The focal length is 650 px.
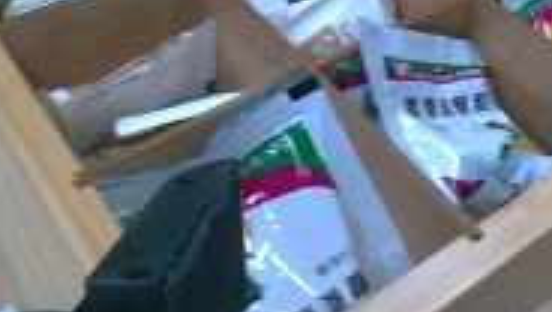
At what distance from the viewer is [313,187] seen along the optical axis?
18.7 centimetres

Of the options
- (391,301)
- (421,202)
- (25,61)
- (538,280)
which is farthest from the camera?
(25,61)

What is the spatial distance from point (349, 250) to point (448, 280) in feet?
0.139

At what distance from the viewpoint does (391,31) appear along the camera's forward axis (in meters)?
0.192

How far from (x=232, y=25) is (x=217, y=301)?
152mm

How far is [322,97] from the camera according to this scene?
0.615ft

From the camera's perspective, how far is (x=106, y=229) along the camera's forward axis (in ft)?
0.530

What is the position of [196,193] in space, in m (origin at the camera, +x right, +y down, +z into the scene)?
(-0.010, 0.005, 0.093)

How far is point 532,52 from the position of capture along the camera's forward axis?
0.203 m

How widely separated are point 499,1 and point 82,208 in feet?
0.475

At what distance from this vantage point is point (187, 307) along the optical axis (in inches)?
2.99

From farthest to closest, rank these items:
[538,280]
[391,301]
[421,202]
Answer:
[538,280] > [421,202] > [391,301]

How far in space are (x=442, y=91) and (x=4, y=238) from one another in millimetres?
166

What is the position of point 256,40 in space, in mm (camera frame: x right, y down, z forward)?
(-5, -37, 215)

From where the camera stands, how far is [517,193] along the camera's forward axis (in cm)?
16.3

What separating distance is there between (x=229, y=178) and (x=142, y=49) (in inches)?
5.95

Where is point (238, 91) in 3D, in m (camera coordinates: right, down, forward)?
(-0.013, -0.024, 0.244)

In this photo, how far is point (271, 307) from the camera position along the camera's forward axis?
17.8 cm

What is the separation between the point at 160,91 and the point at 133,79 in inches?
0.57

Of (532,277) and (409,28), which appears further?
(409,28)

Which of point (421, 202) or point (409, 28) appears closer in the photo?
point (421, 202)

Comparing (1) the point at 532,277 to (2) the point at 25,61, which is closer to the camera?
(1) the point at 532,277

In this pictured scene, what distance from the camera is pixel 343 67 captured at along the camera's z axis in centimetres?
19.4
